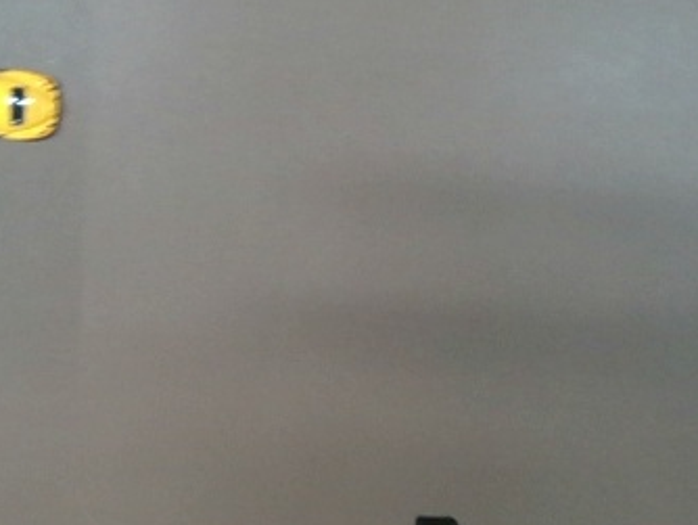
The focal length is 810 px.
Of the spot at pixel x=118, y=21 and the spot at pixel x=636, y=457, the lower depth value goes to the spot at pixel x=118, y=21.
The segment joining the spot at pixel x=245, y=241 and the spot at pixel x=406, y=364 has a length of 5.9 inches.
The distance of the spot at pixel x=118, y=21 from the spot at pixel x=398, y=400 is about 13.3 inches.
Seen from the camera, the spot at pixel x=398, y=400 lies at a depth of 24.3 inches.
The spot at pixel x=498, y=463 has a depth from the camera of 25.1 inches.
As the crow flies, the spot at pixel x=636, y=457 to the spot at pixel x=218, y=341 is 13.0 inches.
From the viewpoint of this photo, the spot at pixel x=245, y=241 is 22.7 inches away.
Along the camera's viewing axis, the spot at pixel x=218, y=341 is 23.1 inches out.
